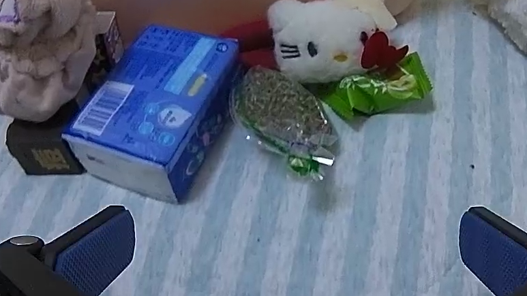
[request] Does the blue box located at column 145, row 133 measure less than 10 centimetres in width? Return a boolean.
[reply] True
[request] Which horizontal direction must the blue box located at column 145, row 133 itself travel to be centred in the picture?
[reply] Right
